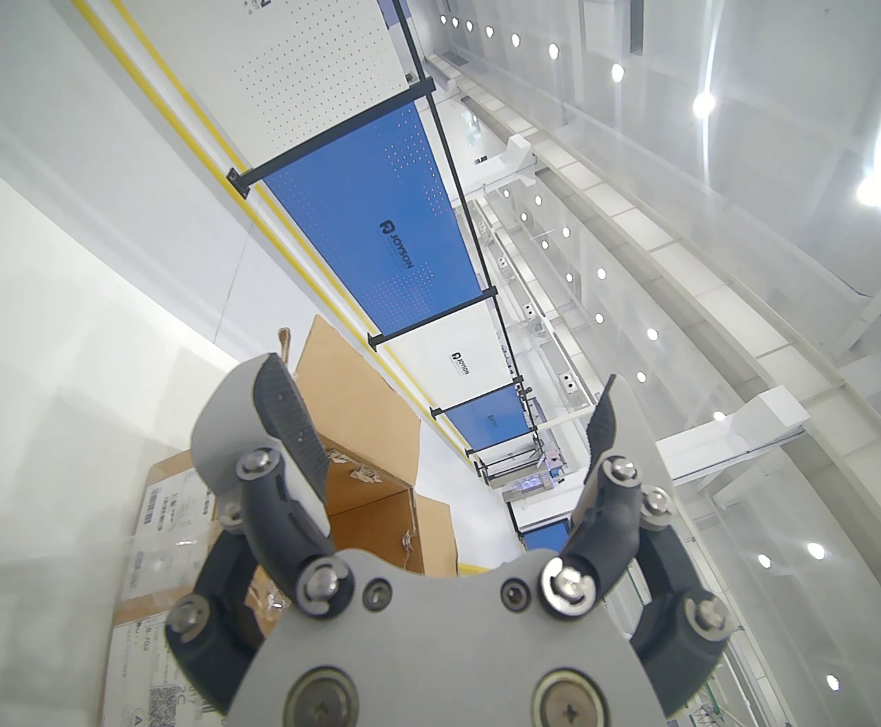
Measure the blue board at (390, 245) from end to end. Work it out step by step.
Physical size: about 134.8 cm
Edge pixels: (338, 140), (426, 317)
Size in the image = sqrt((426 - 338)^2 + (317 - 140)^2) = 198 px
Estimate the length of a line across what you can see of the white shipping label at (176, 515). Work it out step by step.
Physical size: about 9.6 cm
Edge pixels: (159, 590), (188, 470)
Size in the image = sqrt((188 - 159)^2 + (590 - 470)^2) = 123 px
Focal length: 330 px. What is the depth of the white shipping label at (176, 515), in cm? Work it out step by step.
Depth = focal length * physical size / size in the image = 330 * 9.6 / 123 = 25.8 cm
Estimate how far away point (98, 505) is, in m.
0.266
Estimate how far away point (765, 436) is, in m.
4.809
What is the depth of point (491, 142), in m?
8.538
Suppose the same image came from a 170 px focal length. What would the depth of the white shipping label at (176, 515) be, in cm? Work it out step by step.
Depth = focal length * physical size / size in the image = 170 * 9.6 / 123 = 13.3 cm
